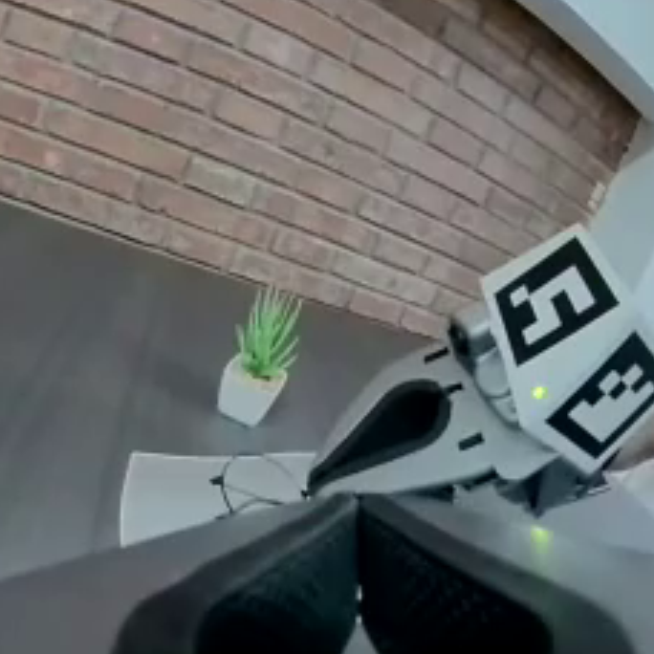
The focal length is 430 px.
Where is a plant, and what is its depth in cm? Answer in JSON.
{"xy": [268, 337], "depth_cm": 39.6}
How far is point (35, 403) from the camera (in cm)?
29.2
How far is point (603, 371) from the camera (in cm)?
15.1
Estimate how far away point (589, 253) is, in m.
0.175
